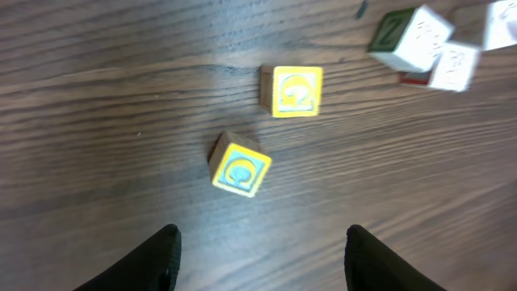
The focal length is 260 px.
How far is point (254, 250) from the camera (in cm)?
22.0
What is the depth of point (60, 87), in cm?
15.1
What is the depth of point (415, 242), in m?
0.264
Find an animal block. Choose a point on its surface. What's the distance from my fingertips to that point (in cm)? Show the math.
Where the fingertips would meet: at (256, 238), depth ~ 9.5 cm
Animal block: at (414, 32), depth ~ 15.8 cm
Forward = object depth - fingertip depth = 15.8 - 9.5 = 6.3 cm
Right of the fingertips ~ 9.5 cm
Down from the fingertips ~ -10.3 cm
Distance = sqrt(forward**2 + right**2 + down**2) = sqrt(6.3**2 + 9.5**2 + (-10.3)**2) = 15.4 cm
